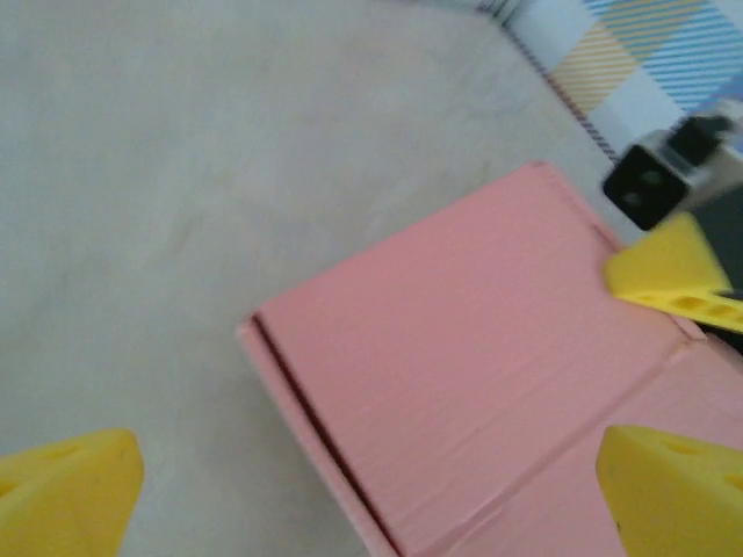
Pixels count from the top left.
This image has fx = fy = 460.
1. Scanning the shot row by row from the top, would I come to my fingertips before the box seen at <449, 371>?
No.
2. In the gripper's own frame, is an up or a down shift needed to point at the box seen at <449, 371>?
Down.
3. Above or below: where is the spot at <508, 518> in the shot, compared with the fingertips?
Below.
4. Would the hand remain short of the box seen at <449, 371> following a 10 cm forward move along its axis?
No.
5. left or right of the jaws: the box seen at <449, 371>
Right.
